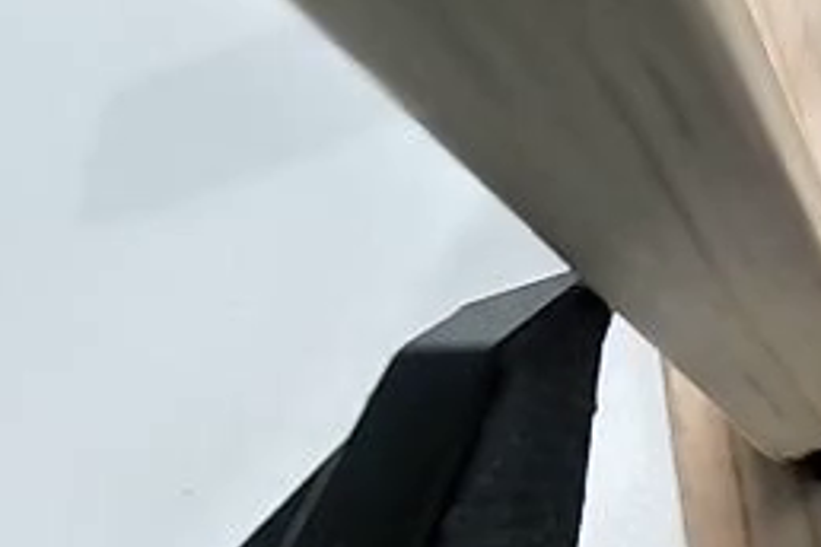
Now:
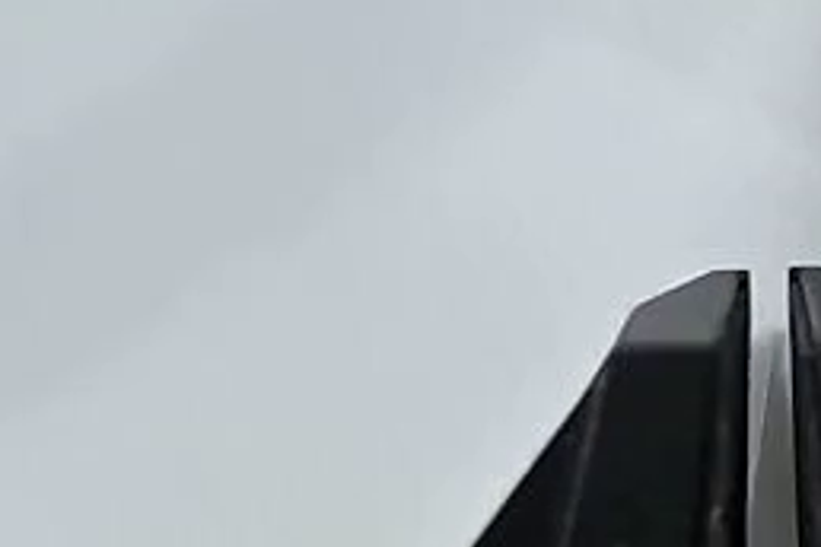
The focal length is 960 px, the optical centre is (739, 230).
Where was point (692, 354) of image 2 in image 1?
on the gripper
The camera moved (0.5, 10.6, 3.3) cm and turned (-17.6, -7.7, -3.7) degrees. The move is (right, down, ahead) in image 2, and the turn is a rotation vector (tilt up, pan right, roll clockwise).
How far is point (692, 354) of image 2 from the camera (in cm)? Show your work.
Match in image 1: it moves with the camera, so can't triangulate
Depth by eye ≈ 7.5 cm
